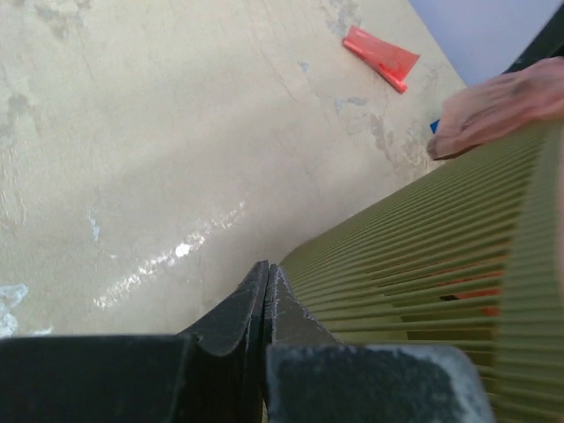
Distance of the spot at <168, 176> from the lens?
34.3 cm
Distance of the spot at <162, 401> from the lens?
3.1 cm
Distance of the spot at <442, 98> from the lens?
60.8 cm
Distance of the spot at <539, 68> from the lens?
19.6 cm
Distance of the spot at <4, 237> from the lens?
26.9 cm
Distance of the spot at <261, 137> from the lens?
40.7 cm
